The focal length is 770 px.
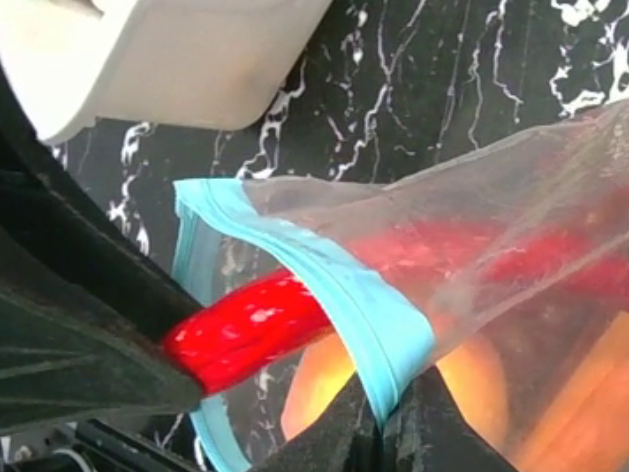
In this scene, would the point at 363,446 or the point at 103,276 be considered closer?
the point at 363,446

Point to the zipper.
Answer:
(345,297)

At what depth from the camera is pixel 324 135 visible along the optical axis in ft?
1.550

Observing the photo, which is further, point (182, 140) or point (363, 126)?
point (182, 140)

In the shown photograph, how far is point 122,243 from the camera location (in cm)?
23.4

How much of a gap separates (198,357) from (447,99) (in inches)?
9.60

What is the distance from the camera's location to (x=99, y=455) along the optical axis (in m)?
0.577

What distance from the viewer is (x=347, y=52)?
0.465 meters

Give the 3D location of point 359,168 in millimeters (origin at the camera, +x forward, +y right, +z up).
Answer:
(455, 28, 39)

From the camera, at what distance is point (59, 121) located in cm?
38.7

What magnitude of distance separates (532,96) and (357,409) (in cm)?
30.0

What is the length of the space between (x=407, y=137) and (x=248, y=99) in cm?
10.2

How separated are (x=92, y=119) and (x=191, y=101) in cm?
6.5

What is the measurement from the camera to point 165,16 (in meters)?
0.385

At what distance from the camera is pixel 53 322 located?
0.682 ft

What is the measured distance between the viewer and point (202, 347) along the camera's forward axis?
0.748 feet

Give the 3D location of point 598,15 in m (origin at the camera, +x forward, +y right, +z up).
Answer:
(0.366, 0.139, 0.109)

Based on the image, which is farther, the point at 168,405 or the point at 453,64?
the point at 453,64

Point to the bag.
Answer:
(530, 209)
